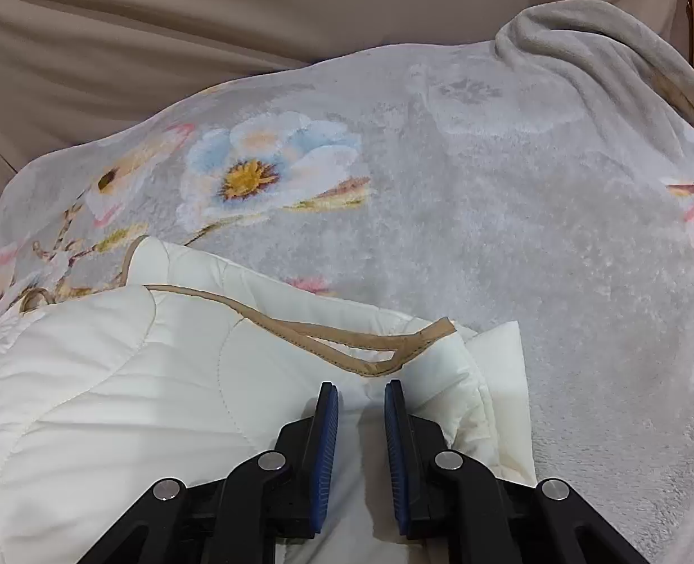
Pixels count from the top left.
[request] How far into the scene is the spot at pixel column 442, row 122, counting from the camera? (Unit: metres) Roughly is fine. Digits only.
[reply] 0.27
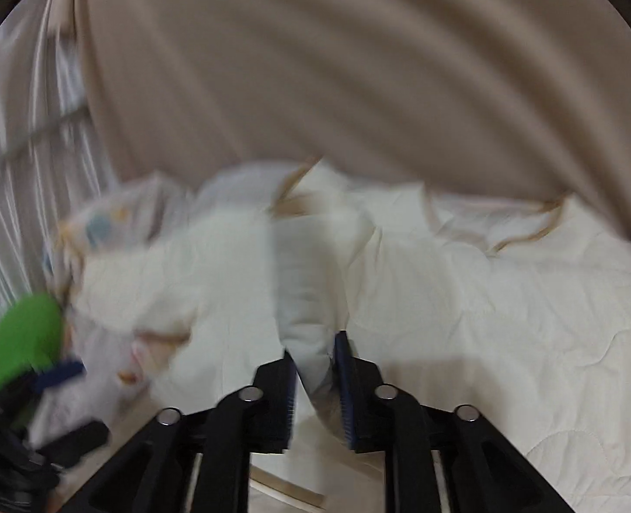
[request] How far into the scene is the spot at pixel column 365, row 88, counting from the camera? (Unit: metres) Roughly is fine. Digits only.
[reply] 0.21
